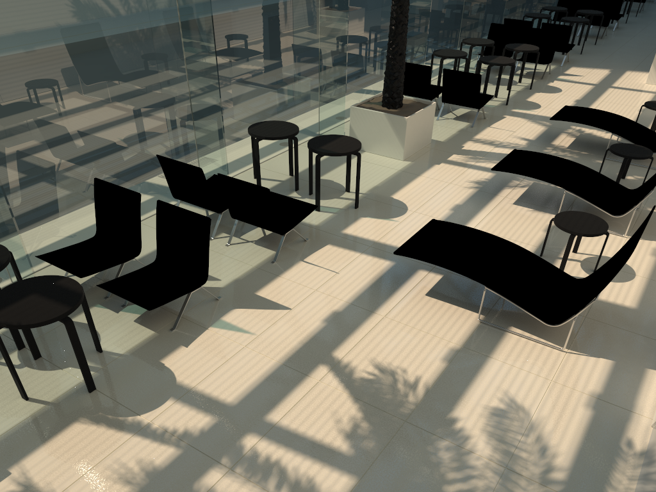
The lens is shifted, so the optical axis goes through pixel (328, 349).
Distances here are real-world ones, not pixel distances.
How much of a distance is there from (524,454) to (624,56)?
14.9 m

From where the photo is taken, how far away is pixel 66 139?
5.76 metres

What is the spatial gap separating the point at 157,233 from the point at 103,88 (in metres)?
1.77

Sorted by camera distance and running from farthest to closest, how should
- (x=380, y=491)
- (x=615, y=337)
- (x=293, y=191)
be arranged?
(x=293, y=191)
(x=615, y=337)
(x=380, y=491)

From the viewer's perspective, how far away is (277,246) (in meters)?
6.52

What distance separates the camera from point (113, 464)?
13.2 feet

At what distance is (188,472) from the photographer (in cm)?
398

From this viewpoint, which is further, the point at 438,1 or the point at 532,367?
the point at 438,1

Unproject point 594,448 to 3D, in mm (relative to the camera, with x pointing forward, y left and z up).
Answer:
(4208, -2010, -745)

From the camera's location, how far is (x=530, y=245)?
6.64m

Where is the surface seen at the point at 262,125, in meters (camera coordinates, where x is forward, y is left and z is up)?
(7.50, 0.87, 3.01)

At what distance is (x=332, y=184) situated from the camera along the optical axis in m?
7.93

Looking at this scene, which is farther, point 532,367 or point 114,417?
point 532,367

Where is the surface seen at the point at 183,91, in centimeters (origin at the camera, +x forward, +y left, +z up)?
(680, 176, 314)

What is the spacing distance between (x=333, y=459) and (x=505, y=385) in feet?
5.48

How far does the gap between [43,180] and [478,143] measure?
6.75 metres

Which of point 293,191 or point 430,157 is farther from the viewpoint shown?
point 430,157

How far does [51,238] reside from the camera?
6031 millimetres

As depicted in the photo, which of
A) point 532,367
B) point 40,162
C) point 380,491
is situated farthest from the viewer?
point 40,162

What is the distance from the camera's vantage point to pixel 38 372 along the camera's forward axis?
188 inches

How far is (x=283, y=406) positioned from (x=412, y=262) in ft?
8.64

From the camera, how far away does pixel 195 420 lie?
437cm

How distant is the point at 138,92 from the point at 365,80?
203 inches
